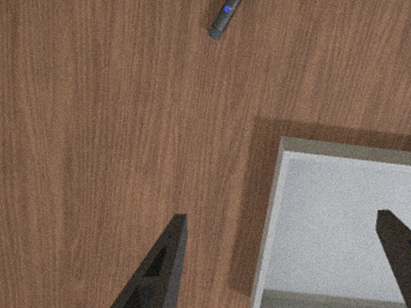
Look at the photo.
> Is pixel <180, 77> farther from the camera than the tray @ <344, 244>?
Nope.
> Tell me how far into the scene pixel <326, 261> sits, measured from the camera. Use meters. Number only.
0.529
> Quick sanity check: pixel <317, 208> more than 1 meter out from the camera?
Nope.
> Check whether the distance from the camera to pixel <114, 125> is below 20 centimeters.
Nope.
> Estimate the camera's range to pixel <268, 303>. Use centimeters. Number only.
55.6
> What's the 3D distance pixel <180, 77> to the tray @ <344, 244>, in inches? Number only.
11.3
